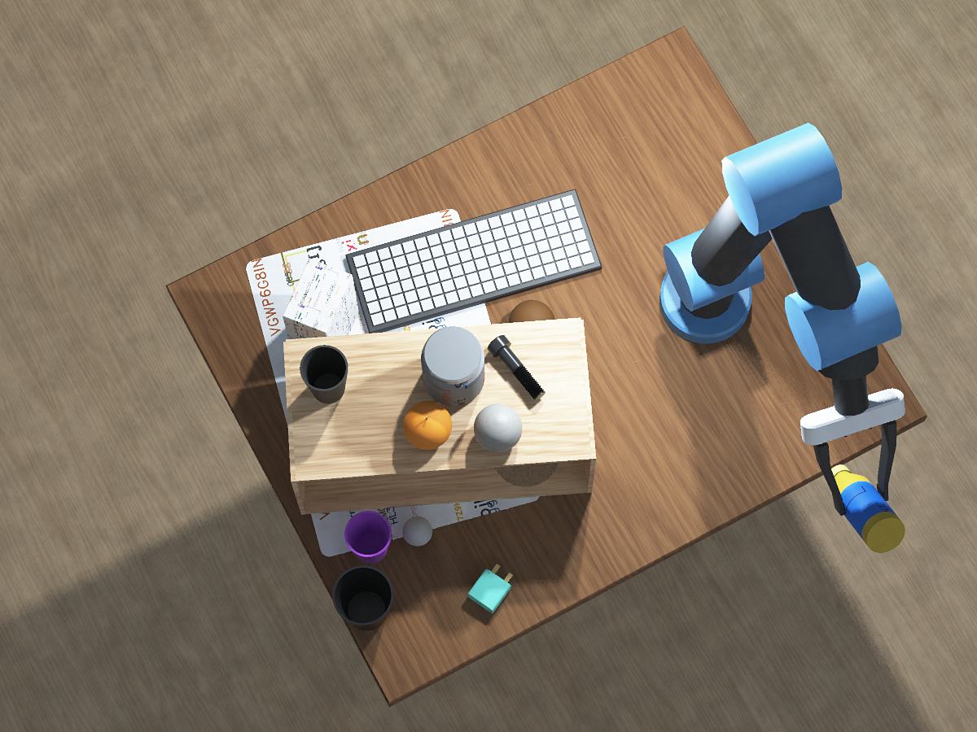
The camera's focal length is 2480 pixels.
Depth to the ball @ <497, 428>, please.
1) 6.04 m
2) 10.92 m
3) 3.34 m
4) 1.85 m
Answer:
3
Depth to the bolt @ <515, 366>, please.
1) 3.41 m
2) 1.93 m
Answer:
1
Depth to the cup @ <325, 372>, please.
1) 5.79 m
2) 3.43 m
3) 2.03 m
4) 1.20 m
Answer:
2
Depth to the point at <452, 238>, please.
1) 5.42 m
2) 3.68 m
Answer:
2
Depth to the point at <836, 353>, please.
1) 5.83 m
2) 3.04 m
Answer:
2
